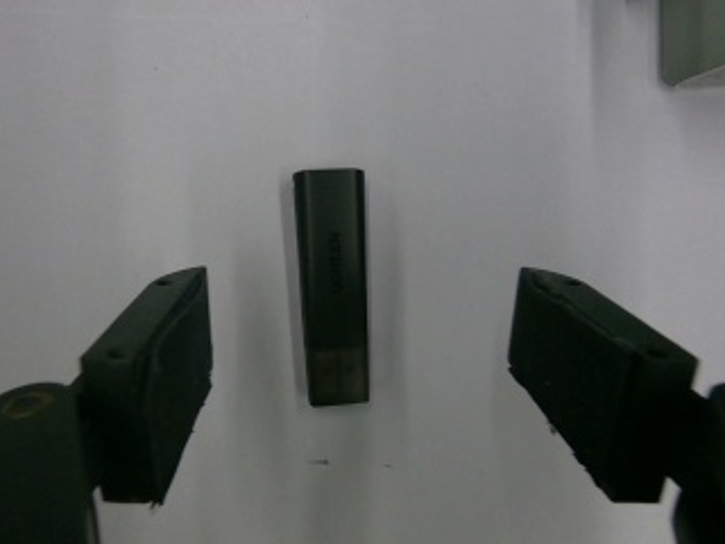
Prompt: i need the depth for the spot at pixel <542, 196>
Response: 0.146 m

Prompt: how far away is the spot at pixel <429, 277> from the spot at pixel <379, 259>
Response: 0.015 m

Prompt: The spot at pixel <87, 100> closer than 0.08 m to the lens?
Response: nope

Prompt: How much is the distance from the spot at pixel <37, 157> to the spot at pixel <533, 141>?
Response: 0.135 m

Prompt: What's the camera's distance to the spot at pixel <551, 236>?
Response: 0.147 m

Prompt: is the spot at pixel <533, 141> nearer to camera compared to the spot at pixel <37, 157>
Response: nope

